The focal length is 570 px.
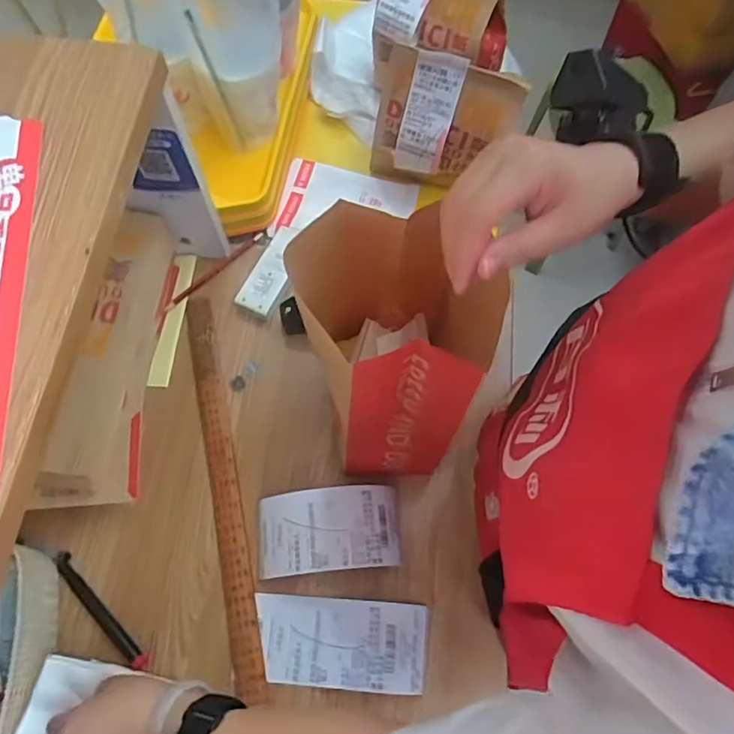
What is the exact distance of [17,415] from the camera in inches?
13.60

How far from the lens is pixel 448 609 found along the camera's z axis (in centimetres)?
58.3

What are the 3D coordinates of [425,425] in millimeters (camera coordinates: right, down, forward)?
(49, 49, 479)

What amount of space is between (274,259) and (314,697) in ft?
1.551

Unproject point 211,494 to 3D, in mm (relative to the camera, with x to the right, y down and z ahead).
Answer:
(-167, 138, 610)

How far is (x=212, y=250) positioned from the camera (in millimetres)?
713

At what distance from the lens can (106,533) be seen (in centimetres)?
59.4

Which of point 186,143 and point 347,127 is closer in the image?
point 186,143

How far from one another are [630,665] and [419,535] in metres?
0.381

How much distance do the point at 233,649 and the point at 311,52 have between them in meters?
0.726

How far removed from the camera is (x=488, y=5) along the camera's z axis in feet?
2.096

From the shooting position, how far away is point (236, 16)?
58.9cm

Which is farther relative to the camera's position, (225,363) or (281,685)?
(225,363)

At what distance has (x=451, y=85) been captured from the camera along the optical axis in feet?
1.977

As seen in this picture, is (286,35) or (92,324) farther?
(286,35)

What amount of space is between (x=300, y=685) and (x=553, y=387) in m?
0.381

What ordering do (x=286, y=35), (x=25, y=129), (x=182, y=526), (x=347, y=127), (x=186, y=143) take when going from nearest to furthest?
(x=25, y=129)
(x=186, y=143)
(x=182, y=526)
(x=286, y=35)
(x=347, y=127)

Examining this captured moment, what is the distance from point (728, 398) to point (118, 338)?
0.558 m

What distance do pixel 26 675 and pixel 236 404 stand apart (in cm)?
31.1

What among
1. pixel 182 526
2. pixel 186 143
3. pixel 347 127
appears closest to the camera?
pixel 186 143

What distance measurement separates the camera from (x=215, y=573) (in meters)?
0.587

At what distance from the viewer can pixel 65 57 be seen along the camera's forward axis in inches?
17.26

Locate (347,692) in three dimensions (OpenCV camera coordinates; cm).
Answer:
(-1.9, 31.2, 54.5)
